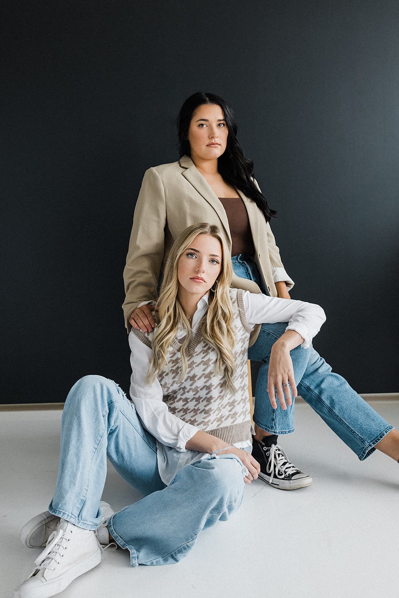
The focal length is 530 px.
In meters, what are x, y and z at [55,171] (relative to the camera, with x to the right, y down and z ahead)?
(-0.64, -0.56, 2.35)

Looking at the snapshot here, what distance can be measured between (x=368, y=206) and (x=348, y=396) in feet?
3.71

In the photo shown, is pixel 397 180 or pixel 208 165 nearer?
pixel 208 165

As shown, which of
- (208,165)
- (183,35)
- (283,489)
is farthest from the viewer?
(183,35)

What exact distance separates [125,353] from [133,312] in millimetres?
827

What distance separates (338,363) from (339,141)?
1.04 metres

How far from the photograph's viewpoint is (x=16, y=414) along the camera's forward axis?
2.41m

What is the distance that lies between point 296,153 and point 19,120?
4.08 ft

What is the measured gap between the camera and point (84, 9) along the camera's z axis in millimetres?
2316

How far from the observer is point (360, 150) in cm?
246

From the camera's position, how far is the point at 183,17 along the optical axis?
234 centimetres

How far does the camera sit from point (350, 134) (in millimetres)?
2443

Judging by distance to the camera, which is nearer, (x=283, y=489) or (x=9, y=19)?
(x=283, y=489)

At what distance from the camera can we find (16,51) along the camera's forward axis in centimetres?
232

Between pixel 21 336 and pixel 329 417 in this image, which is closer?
pixel 329 417

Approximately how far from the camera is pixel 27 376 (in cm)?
245

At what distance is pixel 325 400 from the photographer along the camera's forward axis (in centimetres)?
170

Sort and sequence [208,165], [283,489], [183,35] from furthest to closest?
1. [183,35]
2. [208,165]
3. [283,489]

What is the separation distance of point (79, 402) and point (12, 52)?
70.5 inches

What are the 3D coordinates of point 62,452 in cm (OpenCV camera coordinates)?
(-31, 35, 120)

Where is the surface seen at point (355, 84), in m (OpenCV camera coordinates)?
(0.71, -0.98, 2.42)

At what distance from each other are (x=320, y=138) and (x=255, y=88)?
1.22 ft

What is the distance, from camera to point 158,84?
235 centimetres
